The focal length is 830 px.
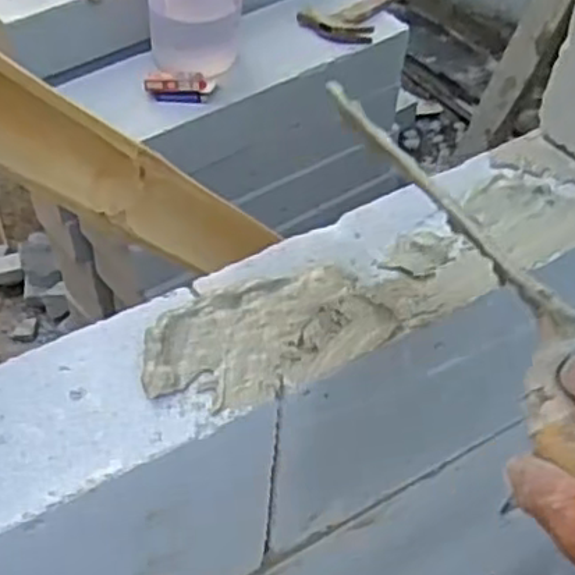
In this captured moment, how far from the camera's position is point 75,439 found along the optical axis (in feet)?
1.323

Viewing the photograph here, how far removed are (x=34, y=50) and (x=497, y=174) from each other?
998 millimetres

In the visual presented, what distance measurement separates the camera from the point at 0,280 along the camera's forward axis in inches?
89.05

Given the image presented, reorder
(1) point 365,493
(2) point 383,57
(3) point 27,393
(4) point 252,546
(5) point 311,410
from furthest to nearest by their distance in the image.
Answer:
(2) point 383,57, (1) point 365,493, (4) point 252,546, (5) point 311,410, (3) point 27,393

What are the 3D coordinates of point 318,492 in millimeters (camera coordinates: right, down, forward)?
(21, 137, 546)

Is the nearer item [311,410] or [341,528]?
[311,410]

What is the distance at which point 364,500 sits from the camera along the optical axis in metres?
0.606

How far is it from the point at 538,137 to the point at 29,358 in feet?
1.233

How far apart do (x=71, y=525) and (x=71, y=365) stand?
0.090 m

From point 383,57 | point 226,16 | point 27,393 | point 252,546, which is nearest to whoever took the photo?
point 27,393

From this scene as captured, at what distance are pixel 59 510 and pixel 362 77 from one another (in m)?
1.221

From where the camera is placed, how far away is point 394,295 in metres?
0.493

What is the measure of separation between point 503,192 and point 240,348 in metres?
0.209

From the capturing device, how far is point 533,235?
0.533m

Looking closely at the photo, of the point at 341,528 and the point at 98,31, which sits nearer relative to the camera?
the point at 341,528

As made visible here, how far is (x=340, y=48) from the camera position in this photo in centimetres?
144.9

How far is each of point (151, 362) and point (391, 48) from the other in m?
1.188

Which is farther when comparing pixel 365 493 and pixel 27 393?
pixel 365 493

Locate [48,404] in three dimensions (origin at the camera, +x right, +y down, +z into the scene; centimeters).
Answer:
(-12.5, 6.1, 41.7)

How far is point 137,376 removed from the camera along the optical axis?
17.09 inches

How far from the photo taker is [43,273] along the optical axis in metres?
2.156

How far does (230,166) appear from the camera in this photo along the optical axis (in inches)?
54.93

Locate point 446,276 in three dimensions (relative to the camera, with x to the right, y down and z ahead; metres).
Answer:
(0.091, -0.005, 0.500)
